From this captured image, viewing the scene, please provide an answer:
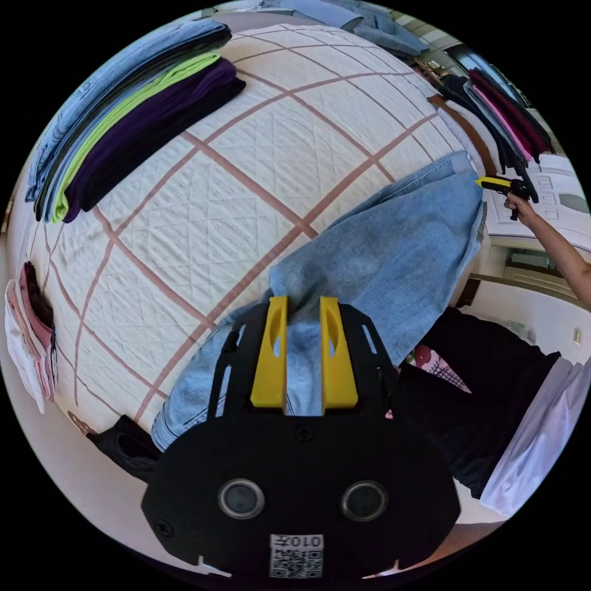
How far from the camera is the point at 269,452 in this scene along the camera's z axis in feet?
0.14

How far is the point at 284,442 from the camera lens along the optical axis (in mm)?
44

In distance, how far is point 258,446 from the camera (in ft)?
0.14

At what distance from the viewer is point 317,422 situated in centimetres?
5.0

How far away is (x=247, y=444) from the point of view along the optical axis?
43mm
